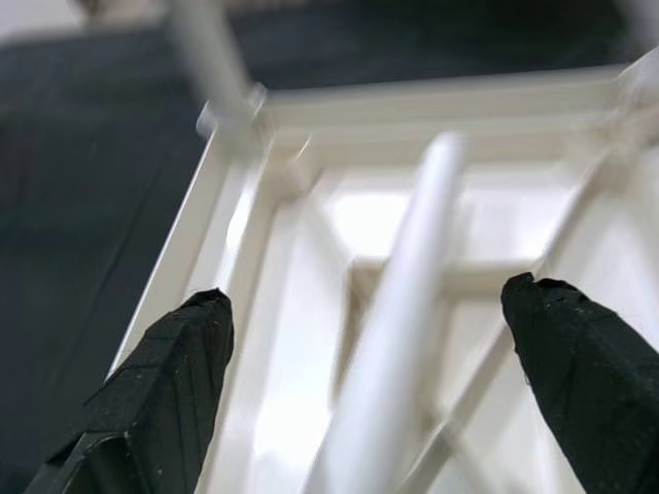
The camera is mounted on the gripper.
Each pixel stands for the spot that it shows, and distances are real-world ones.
What's the as-the-crow-flies distance from the spot at pixel 642,256 to the spot at pixel 251,377? A rough figure will do. Reply in plain English. As the crow flies, the spot at pixel 642,256 to the spot at pixel 251,377 is 23 centimeters.
What distance separates the spot at pixel 652,377 from the camera? A rough figure will do. Reply in plain English. The z-distance from the camera to the spot at pixel 652,377 is 6 centimeters.
If you measured straight from the spot at pixel 612,287 to the spot at pixel 337,311 with a ruler, what would you get? A rough figure will do. Reply in plain English. The Euclidean distance from the spot at pixel 612,287 to the spot at pixel 337,311 measures 15 centimeters.
Depth reading at the spot at pixel 337,311? A rough figure will do. Reply in plain English. The distance between the lens and the spot at pixel 337,311 is 24 centimeters.
Let me know the depth of the spot at pixel 146,388. A rough figure will do. Reply in plain English. Seen from the camera, the spot at pixel 146,388 lies at a depth of 6 centimeters.
